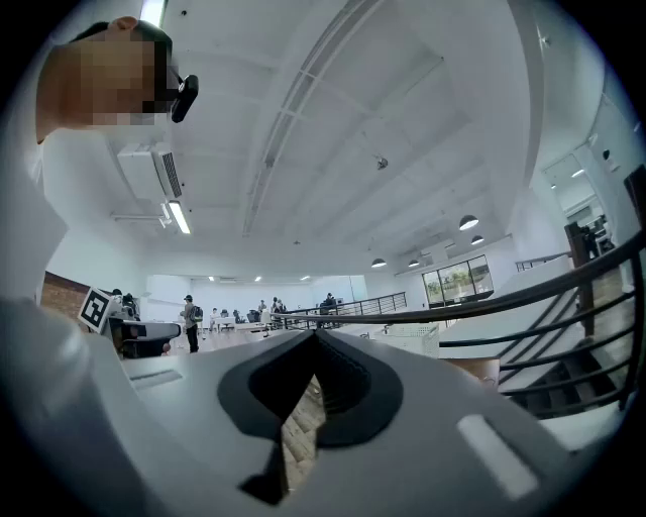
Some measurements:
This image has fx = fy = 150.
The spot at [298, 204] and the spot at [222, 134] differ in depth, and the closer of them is the spot at [222, 134].
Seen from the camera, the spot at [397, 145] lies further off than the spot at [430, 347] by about 6 ft.
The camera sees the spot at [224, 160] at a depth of 7 ft.
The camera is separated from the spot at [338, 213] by 15 ft.
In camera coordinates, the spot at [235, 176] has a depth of 8 ft.
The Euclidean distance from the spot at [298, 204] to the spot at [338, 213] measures 4 ft.
